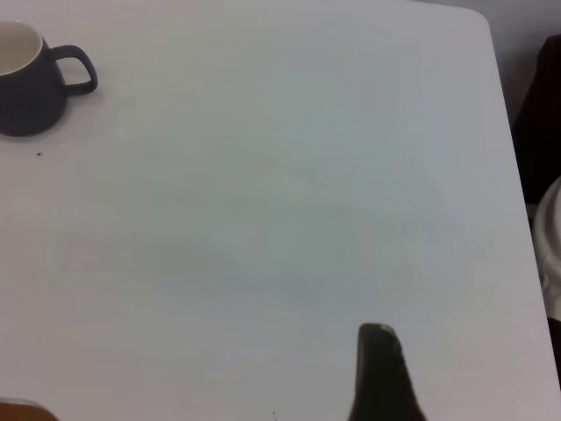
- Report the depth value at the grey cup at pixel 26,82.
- Roughly 0.491 metres.
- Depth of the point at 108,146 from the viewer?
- 0.563 metres.
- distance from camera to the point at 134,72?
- I'd say 0.618 metres.
